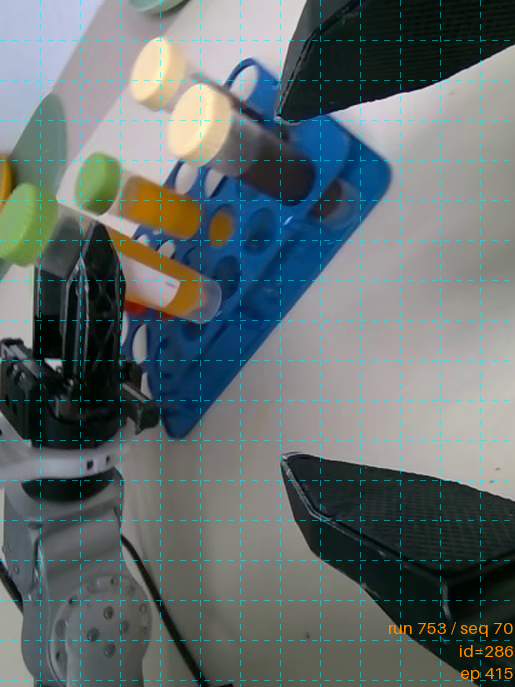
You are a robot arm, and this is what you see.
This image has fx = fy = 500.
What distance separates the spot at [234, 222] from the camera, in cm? 29.1 centimetres.
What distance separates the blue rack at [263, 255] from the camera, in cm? 26.6 centimetres.
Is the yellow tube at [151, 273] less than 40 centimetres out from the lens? Yes.
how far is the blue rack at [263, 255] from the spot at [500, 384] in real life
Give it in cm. 13.2 centimetres.
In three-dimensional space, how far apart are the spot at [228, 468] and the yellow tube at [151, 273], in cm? 14.6 centimetres.
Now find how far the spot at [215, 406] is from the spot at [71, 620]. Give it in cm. 15.3 centimetres.
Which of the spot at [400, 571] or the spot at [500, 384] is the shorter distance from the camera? The spot at [400, 571].
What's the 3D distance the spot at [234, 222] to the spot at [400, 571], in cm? 25.3 centimetres.
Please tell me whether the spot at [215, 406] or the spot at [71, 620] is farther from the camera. The spot at [215, 406].
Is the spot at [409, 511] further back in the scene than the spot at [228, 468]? No.
